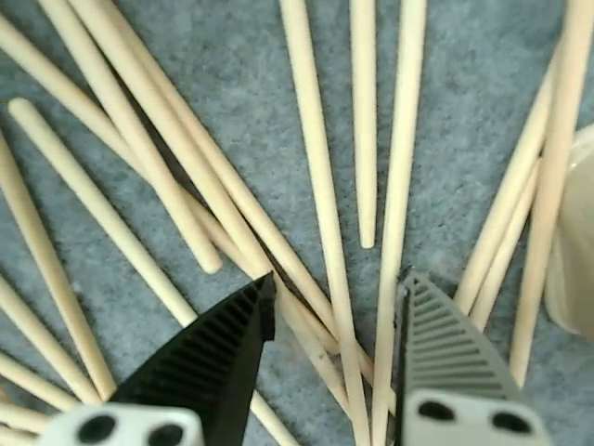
Along the camera's viewing axis, the loose chopsticks at pixel column 121, row 140 is 133 millimeters out.
The depth of point column 266, row 86 is 131 millimeters.
Point column 47, row 243 lies at roughly 152 millimeters from the camera.
The distance between the lens and point column 145, row 300 is 165 millimeters.
In this image, the depth of point column 342, row 197 is roughly 144 millimeters.
Point column 163, row 40 has a depth from the camera of 125 millimeters.
The 3D distance between the loose chopsticks at pixel column 121, row 140 and point column 266, row 86 comes to 49 millimeters.
The estimated depth of point column 83, row 77 from the camera is 129 millimeters.
